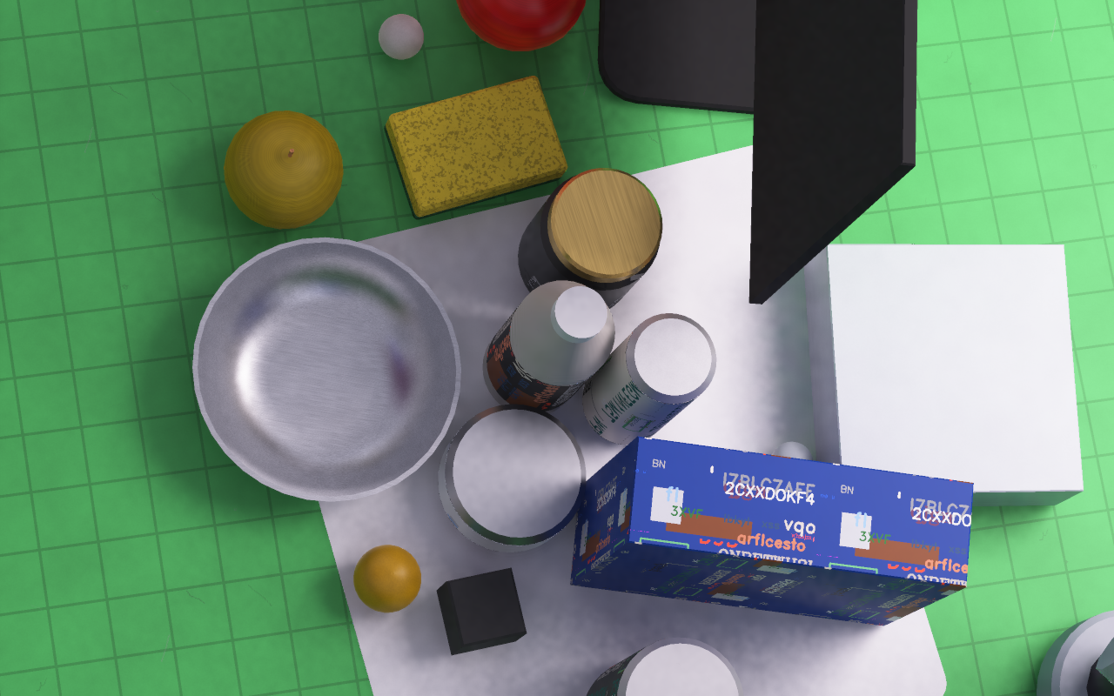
Need depth of the box located at x=947, y=365 from the camera. Answer in a sentence. -> The distance from the camera to the box located at x=947, y=365 is 204 cm.
Estimate the true distance between the box located at x=947, y=365 and the jar located at x=593, y=234. Answer in a sentence. -> Taking depth into account, the box located at x=947, y=365 and the jar located at x=593, y=234 are 24 cm apart.
I want to know how far the ball located at x=400, y=36 is from the camera. Answer in a sentence. -> The image puts the ball located at x=400, y=36 at a depth of 204 cm.
At what distance from the camera does the jar located at x=593, y=234 appear? Answer in a sentence. -> The camera is separated from the jar located at x=593, y=234 by 196 cm.
Find the depth of point x=829, y=606. Answer in a sentence. -> The camera sees point x=829, y=606 at a depth of 200 cm.
what is distance between the ball located at x=400, y=36 and point x=829, y=606
Answer in a sentence. -> The segment joining the ball located at x=400, y=36 and point x=829, y=606 has a length of 43 cm.
